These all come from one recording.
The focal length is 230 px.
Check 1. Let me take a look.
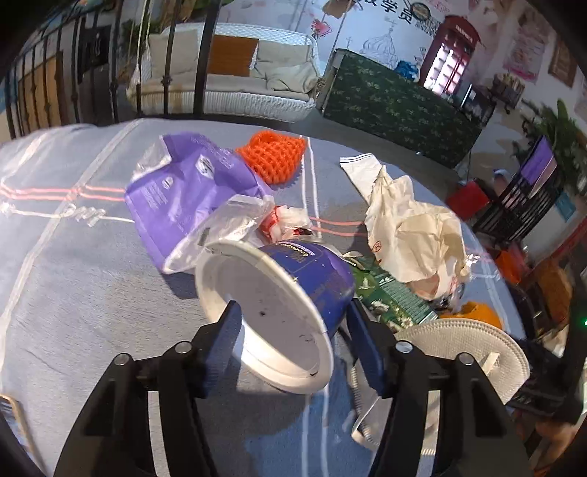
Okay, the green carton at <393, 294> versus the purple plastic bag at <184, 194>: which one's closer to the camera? the green carton
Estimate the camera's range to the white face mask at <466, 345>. 8.6 cm
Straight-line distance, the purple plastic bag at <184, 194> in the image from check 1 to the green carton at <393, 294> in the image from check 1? 17.1 cm
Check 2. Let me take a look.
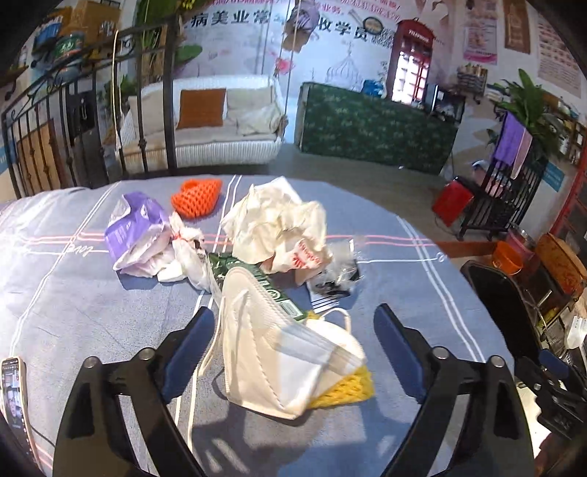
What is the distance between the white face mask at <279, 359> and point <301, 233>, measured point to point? 12.4 cm
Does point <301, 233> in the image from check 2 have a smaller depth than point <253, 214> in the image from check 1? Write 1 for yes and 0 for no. 0
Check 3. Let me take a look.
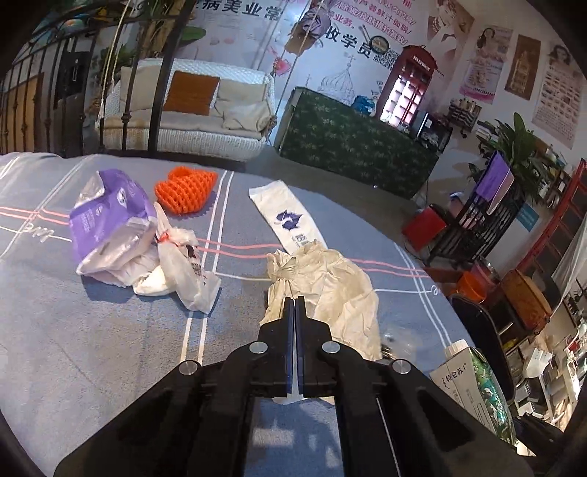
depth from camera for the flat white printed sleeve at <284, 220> 29.8 cm
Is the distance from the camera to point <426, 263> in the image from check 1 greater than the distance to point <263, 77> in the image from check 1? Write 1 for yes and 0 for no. 0
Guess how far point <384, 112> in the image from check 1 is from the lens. 180.5 cm
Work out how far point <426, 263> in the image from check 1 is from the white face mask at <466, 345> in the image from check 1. 6.8 cm
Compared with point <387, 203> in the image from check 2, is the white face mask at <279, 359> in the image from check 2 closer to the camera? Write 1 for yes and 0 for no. 1
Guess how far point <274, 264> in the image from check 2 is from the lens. 19.9 cm
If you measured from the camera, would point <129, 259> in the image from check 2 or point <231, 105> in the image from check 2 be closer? point <129, 259> in the image from check 2
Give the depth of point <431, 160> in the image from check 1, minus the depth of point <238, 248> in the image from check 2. 198.5 cm
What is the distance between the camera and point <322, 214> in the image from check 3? 38.9 cm
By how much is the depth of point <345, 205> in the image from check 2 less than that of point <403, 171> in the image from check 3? 203.1 cm
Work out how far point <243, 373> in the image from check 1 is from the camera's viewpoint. 12.3 cm
